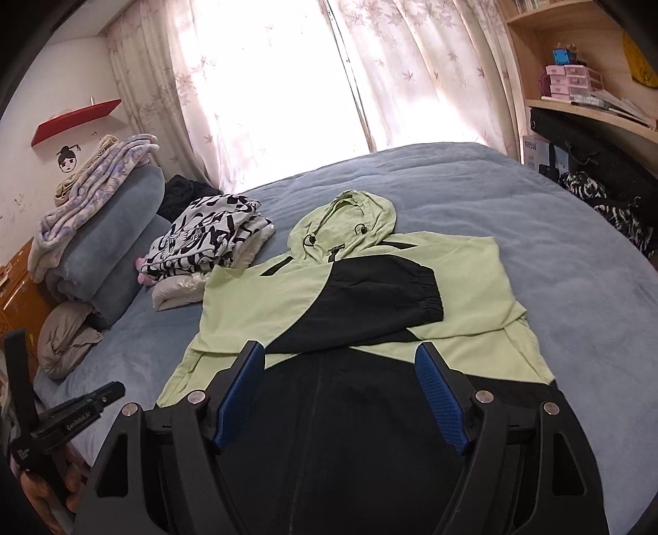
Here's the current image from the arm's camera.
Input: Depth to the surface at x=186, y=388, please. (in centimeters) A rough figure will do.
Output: About 39 centimeters from the camera.
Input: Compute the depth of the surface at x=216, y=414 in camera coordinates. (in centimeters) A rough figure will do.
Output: Depth: 7 centimeters.
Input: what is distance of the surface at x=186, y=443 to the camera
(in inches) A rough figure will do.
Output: Estimated at 2 inches.
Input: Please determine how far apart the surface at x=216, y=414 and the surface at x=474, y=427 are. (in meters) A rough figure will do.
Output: I get 0.08 meters.
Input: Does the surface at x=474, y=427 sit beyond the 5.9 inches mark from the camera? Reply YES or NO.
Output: NO
